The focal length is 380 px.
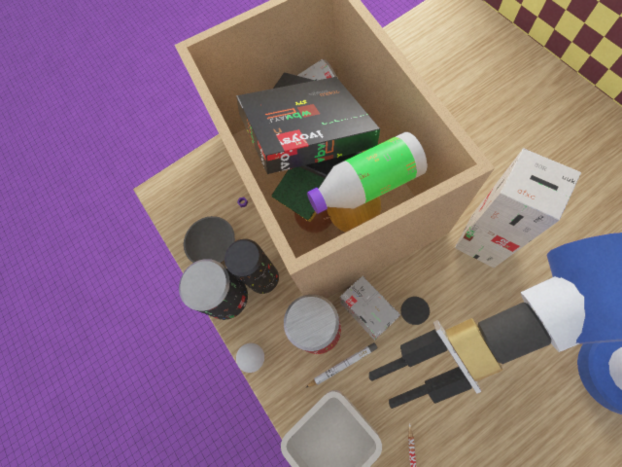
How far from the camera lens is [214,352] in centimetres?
120.5

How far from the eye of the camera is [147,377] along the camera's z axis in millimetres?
1201

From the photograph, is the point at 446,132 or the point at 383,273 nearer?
the point at 446,132

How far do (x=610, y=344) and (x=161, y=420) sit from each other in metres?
1.140

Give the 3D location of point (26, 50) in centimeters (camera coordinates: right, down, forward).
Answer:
(-128.9, -83.1, 174.0)

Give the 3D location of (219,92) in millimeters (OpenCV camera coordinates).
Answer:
(-153, -235, 641)

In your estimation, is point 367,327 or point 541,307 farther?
point 367,327

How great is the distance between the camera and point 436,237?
0.625m

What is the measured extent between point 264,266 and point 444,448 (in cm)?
35.8

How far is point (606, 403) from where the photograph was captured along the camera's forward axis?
20.24 inches

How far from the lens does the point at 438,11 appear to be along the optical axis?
2.631ft

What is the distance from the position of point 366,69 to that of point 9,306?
1.439m

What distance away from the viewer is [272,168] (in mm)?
474

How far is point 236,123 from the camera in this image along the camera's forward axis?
28.46 inches

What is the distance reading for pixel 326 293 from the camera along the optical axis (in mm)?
589

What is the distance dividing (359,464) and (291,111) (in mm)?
486

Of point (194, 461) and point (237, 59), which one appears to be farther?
point (194, 461)
